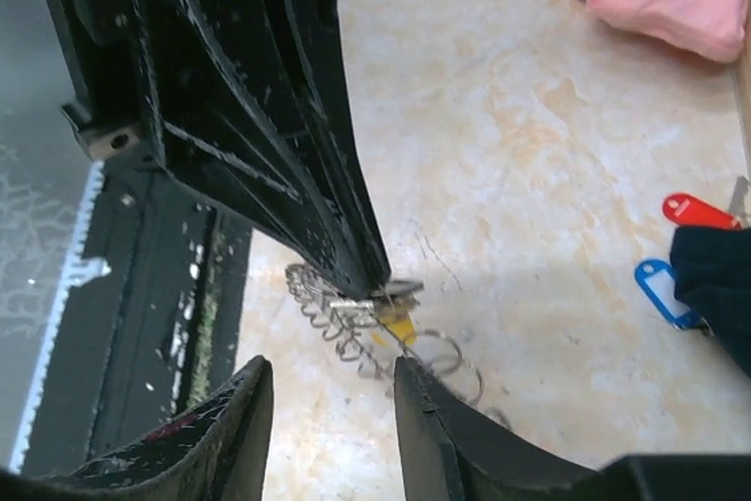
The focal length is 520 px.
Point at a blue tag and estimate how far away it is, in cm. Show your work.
Pixel: (653, 273)
Edges: (645, 260), (686, 328)
Size in pixels = √((686 − 645)² + (328 − 260)²) = 79 px
Physical size ≈ 5.0 cm
Distance = focal length × physical size ÷ size in pixels = 520 × 5.0 ÷ 79 = 32.9 cm
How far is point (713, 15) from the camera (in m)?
0.338
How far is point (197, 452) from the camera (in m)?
0.082
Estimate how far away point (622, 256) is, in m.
0.342
